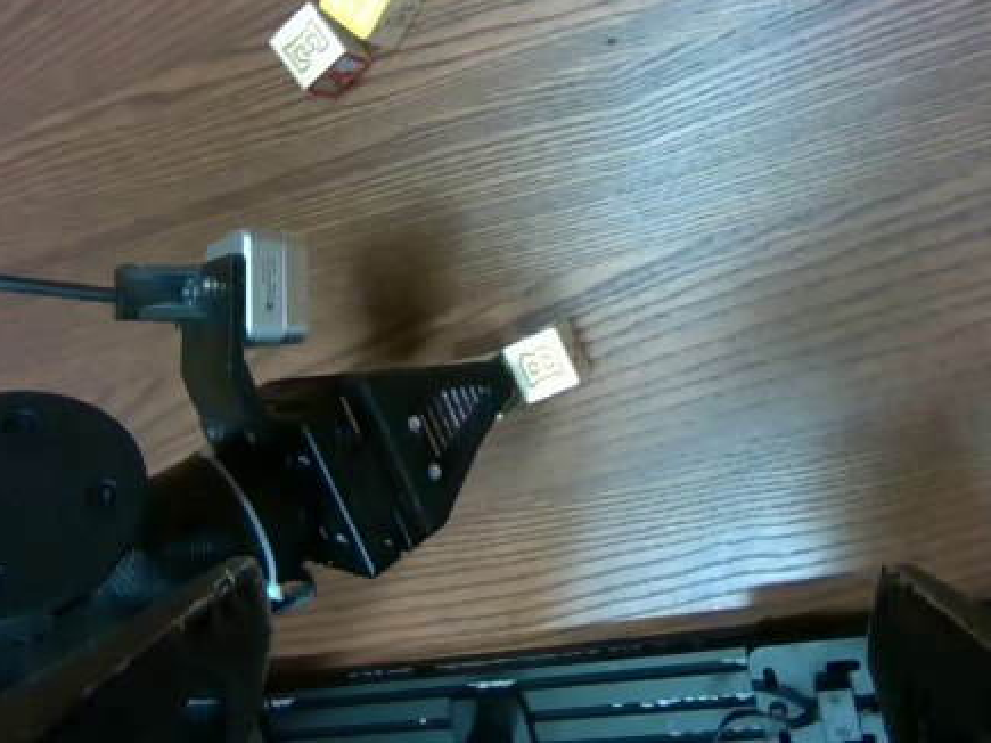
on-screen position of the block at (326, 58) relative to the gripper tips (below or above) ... above
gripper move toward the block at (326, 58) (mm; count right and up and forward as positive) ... [-117, +43, +304]
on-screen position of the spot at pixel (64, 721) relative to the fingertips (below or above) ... below
